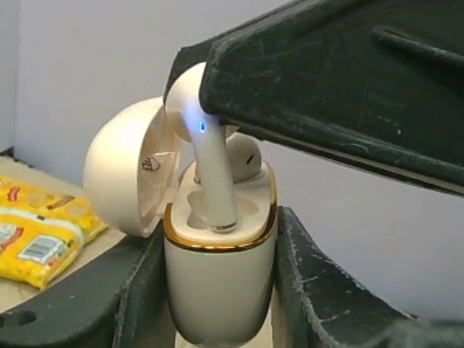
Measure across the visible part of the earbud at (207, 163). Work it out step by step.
Physical size ≈ 3.1 cm
Edges: (180, 75), (228, 231)
Apparent size = √((228 - 180)² + (231 - 75)²) = 163 px
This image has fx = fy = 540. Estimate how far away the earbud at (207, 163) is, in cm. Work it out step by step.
Distance = focal length × physical size / apparent size = 540 × 3.1 / 163 = 10.3 cm
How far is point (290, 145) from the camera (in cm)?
10.3
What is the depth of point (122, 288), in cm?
8.6
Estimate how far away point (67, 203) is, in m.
0.679
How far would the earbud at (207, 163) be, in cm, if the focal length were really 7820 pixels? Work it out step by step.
Distance = focal length × physical size / apparent size = 7820 × 3.1 / 163 = 148.7 cm
